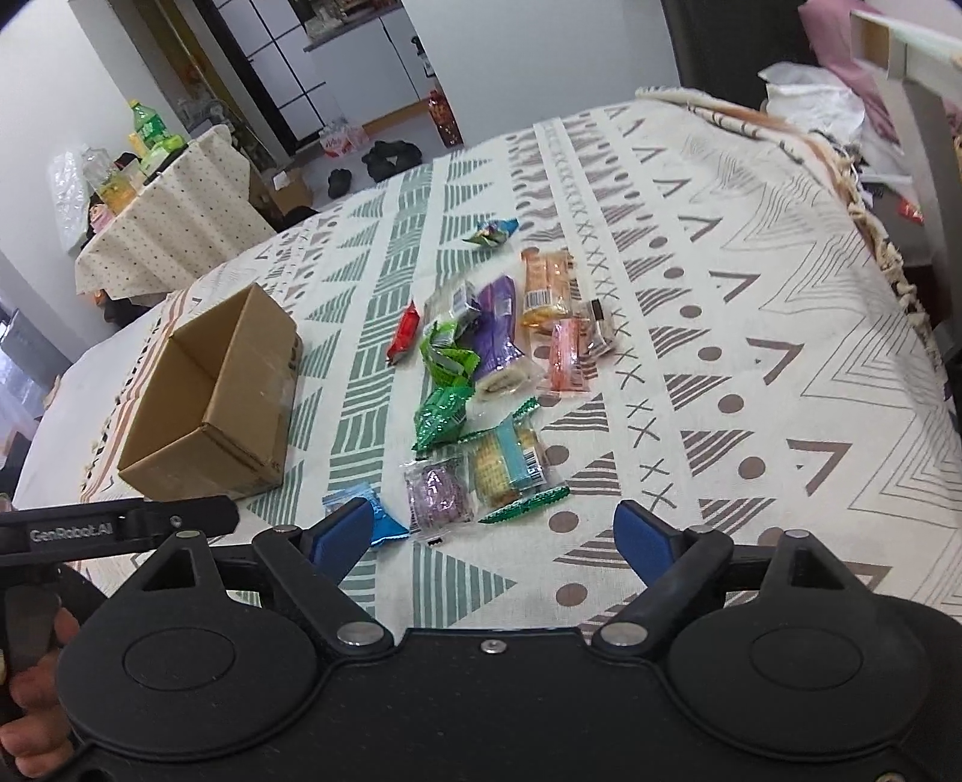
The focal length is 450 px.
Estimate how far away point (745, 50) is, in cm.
43.4
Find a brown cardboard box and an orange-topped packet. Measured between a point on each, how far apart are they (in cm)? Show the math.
Brown cardboard box: pixel (208, 430), depth ≈ 29.1 cm
Orange-topped packet: pixel (546, 270), depth ≈ 37.6 cm
Difference across the image ≈ 29.3 cm
Depth difference = 37.6 − 29.1 = 8.5 cm
Distance = √(difference across the image² + depth difference²) = √(29.3² + 8.5²) = 30.5 cm
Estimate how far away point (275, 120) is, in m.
2.654
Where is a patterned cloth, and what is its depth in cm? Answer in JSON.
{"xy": [769, 389], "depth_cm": 25.7}
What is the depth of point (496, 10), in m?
1.067
